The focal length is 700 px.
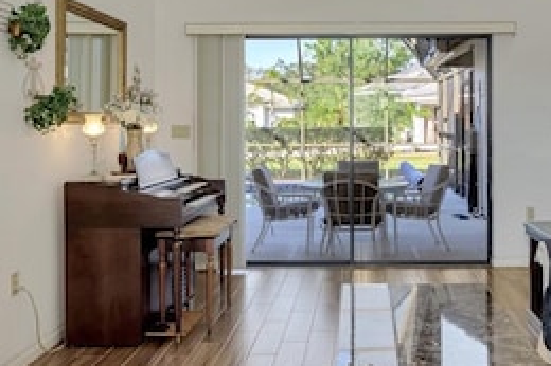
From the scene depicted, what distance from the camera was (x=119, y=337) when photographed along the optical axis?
4209 millimetres

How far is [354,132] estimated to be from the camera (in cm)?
613

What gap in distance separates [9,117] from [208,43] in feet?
8.74

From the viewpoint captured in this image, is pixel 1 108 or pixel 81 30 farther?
pixel 81 30

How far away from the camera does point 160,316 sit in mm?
4421

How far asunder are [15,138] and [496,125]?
3859mm

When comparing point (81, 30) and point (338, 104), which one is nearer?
point (81, 30)

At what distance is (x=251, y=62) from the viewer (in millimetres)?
6201

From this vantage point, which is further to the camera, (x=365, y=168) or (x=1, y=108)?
(x=365, y=168)

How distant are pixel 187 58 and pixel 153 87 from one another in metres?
0.38

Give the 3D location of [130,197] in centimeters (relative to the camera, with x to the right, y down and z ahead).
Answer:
(-81, 7, 416)

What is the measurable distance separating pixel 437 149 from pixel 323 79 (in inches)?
47.9

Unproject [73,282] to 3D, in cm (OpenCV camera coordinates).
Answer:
(-114, 55, 426)

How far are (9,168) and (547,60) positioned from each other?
4.28 meters

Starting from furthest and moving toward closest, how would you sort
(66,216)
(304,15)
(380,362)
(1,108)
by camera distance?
(304,15) > (66,216) > (1,108) > (380,362)

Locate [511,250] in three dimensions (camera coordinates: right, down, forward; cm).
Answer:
(207, 58, 598)

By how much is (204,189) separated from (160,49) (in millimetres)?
1593

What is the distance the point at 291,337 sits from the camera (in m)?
4.25

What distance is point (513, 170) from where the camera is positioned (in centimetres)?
587

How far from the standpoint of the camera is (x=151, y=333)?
431 centimetres

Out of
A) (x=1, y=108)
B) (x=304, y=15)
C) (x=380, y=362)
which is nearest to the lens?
(x=380, y=362)

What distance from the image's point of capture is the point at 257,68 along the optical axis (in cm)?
619

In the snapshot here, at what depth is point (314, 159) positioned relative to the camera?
6231mm
